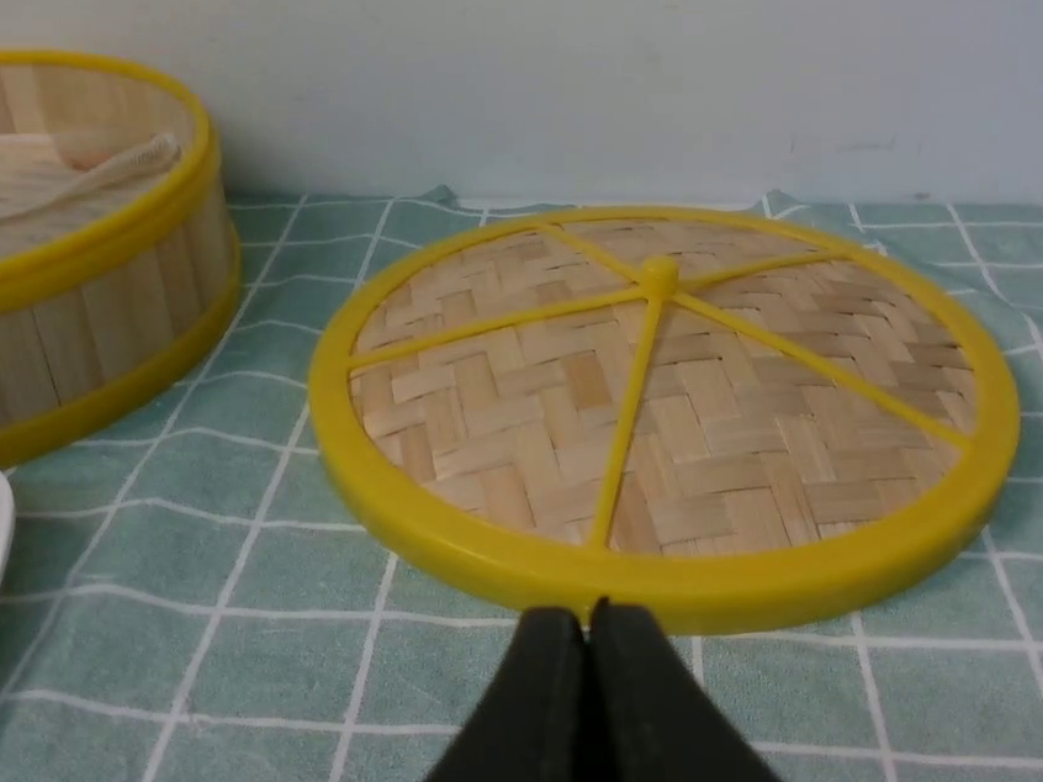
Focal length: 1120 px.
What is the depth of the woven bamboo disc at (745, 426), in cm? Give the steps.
Physical size ≈ 24.4 cm
Endpoints: (313, 369), (1009, 461)
Size in the image = √((1009 - 313)² + (461 - 369)²) = 702 px
Distance = focal length × physical size / size in the image = 1120 × 24.4 / 702 = 38.9 cm
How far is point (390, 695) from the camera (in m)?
0.309
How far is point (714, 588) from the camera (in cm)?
31.6
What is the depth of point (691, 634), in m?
0.323
